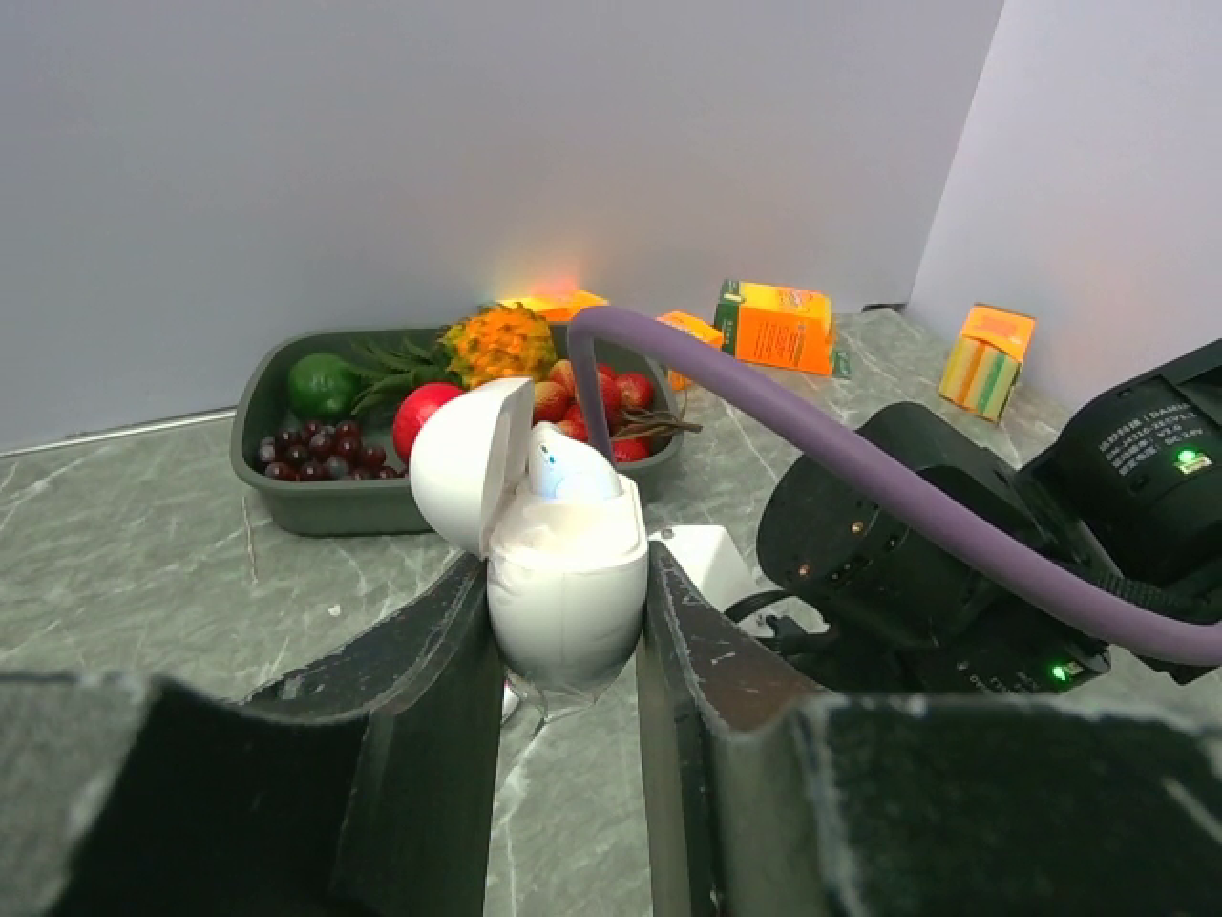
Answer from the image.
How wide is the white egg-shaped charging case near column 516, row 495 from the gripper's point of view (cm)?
4.8 cm

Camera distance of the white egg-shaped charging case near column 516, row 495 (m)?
0.129 m

